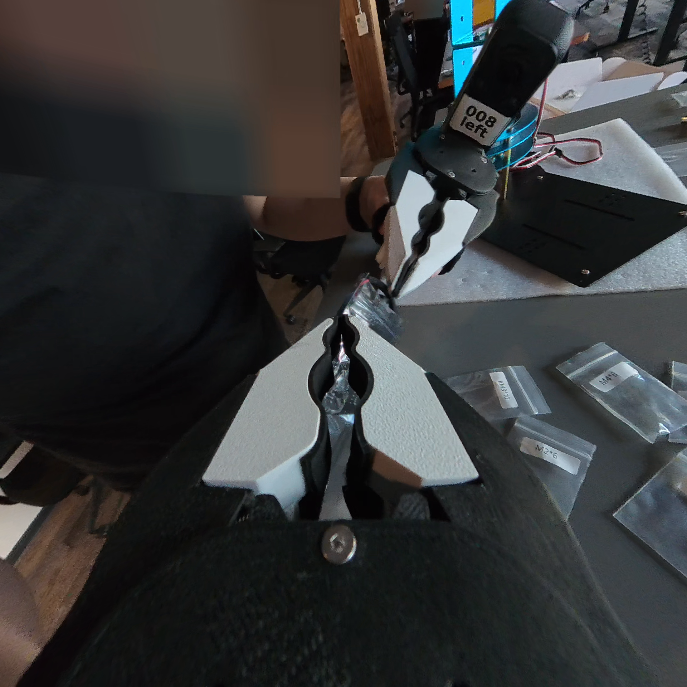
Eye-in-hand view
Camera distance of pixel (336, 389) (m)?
0.173
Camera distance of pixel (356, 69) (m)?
2.728
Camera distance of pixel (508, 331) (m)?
0.242
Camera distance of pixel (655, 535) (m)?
0.144
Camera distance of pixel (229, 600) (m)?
0.044
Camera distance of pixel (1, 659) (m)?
0.163
